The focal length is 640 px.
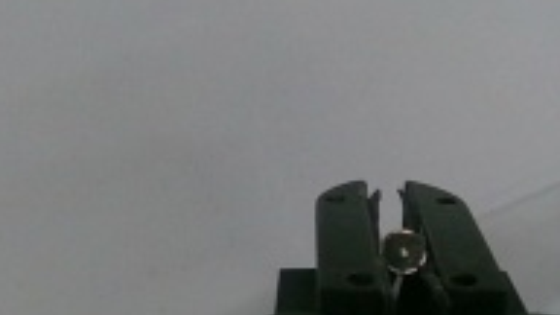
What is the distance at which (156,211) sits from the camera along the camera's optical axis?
149 millimetres

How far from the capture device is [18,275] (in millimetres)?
143

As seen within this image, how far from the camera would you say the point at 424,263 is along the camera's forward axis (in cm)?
8.8

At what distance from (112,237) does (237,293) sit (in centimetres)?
3.1

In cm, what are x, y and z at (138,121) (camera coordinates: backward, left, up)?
(-15.5, 3.4, 0.8)

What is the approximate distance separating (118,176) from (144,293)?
0.092ft

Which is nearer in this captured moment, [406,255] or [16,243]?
[406,255]

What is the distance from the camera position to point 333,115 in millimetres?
157

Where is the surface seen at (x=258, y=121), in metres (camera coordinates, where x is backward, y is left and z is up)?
(-0.156, 0.005, 0.009)

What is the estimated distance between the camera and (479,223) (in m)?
0.149

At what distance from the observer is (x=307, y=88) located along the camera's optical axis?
159mm

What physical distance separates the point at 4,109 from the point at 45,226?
0.031 metres

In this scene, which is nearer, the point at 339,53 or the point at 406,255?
the point at 406,255

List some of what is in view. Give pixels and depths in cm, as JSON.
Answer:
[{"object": "metal pin", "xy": [403, 246], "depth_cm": 9.0}]

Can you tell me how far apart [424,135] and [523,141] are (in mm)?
25

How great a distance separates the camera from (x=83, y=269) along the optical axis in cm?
14.4

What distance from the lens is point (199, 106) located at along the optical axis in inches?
6.17
